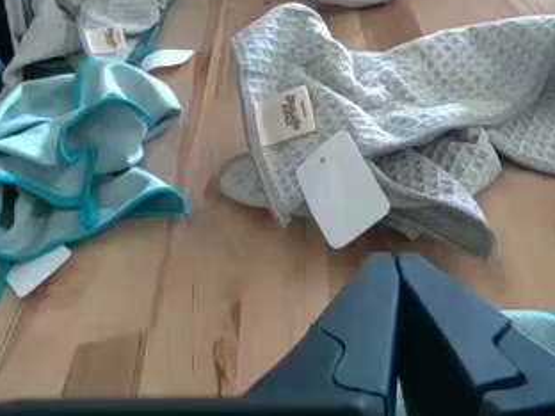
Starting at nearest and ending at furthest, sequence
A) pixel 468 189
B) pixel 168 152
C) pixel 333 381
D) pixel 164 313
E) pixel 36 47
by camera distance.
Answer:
pixel 333 381
pixel 468 189
pixel 164 313
pixel 168 152
pixel 36 47

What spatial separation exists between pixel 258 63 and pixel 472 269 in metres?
0.158

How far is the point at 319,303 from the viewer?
27.3 cm

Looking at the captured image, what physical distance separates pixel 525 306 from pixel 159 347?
170 millimetres

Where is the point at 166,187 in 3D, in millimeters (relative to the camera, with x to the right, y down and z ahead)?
(-65, -13, 353)

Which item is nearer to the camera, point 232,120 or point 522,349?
point 522,349

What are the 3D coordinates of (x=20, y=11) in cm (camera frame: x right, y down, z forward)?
(-28.8, -22.3, 67.6)

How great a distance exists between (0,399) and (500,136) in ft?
0.933

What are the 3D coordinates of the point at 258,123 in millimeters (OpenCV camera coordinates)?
(-9, -45, 304)

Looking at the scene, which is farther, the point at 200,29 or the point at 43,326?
the point at 200,29

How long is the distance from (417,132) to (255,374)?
0.136 m

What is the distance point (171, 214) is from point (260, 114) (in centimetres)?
9.3

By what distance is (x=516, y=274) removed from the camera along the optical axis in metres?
0.244

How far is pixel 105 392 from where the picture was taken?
278 mm

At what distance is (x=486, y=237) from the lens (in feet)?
0.799

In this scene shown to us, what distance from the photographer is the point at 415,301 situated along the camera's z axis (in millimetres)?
83

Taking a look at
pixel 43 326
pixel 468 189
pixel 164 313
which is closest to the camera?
pixel 468 189

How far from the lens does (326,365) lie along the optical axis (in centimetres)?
6.4

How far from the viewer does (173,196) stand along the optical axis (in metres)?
0.354

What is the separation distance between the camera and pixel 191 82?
0.481 meters

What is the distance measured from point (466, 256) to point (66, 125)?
0.824 feet

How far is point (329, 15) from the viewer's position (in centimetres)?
49.3
